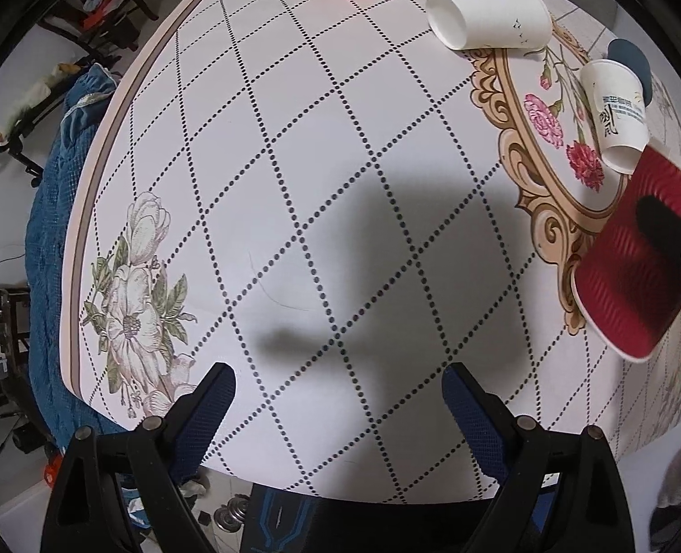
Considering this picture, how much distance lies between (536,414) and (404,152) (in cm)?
20.7

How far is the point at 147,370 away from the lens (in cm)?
16.6

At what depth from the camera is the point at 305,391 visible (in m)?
0.158

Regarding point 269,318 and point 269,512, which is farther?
point 269,512

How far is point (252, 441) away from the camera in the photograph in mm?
159

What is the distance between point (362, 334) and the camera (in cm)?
15.7

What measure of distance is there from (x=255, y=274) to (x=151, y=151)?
0.143 meters

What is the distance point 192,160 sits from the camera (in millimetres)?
166

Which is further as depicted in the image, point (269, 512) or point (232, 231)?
point (269, 512)

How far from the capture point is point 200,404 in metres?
0.079

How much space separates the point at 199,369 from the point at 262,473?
0.291 feet

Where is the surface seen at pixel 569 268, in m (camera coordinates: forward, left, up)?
(0.149, -0.164, 0.007)

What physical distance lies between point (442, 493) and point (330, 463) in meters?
0.091

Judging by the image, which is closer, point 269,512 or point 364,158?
point 364,158

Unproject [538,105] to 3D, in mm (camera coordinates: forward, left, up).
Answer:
(151, -162, 143)

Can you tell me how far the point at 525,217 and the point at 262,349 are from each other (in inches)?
7.51

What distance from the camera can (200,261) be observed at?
0.539 feet

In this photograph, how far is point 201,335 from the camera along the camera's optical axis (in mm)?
163

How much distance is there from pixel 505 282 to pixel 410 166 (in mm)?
93

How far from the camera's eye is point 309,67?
0.532 feet

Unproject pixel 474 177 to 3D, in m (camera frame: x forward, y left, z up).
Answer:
(0.155, -0.085, 0.064)
